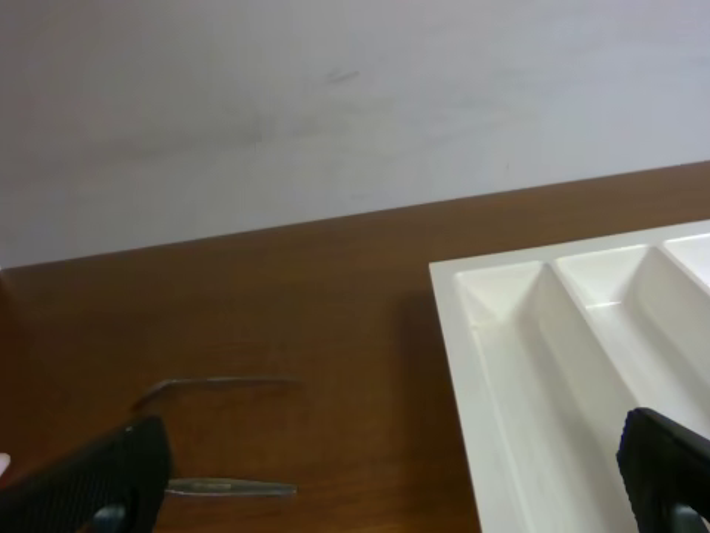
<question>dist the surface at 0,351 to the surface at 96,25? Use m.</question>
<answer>0.354</answer>
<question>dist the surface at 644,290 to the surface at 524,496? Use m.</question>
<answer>0.201</answer>
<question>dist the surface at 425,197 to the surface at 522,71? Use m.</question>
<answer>0.187</answer>
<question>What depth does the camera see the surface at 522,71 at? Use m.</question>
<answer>0.537</answer>
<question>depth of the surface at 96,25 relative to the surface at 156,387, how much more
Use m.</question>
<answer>0.132</answer>
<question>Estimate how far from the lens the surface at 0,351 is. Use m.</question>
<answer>0.508</answer>
